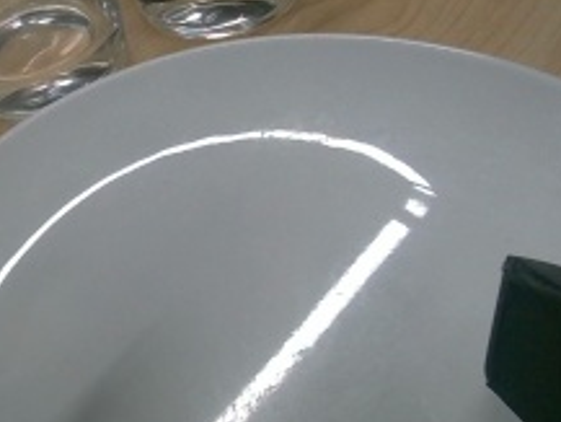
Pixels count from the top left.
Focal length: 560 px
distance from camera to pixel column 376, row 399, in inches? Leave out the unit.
4.9
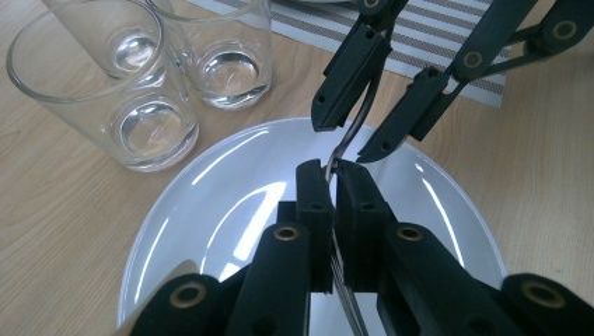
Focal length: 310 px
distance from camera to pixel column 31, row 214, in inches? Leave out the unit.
7.7
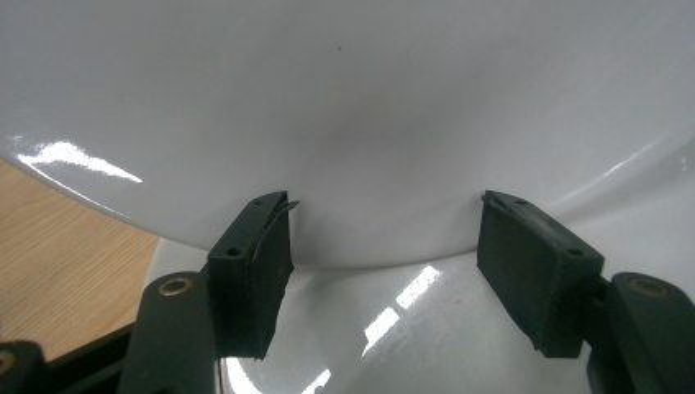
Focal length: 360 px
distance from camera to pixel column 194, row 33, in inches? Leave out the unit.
3.4
